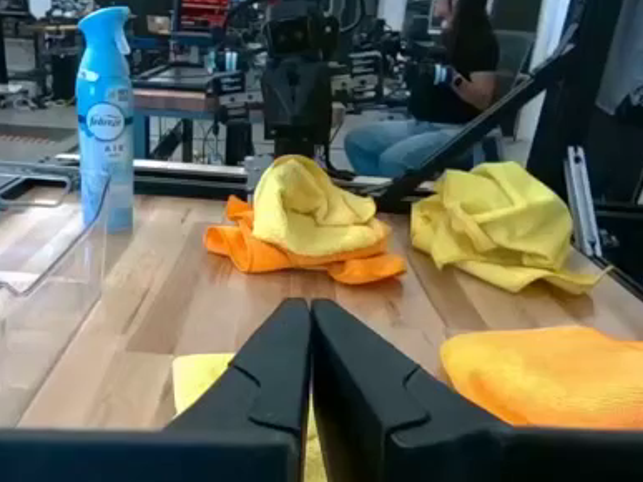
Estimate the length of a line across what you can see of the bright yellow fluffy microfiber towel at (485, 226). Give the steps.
True span ≈ 17.2 cm
Opposite edges: (411, 226), (570, 226)
Apparent span = 570 − 411 = 159 px
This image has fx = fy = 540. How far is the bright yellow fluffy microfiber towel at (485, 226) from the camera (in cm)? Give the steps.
Distance from the camera = focal length × true span / apparent span = 540 × 17.2 / 159 = 58.4 cm
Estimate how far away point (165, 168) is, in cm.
84.8
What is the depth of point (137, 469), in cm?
3.5
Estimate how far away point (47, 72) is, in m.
4.85
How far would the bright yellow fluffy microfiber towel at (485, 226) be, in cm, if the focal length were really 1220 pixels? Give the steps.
Distance from the camera = focal length × true span / apparent span = 1220 × 17.2 / 159 = 132.0 cm
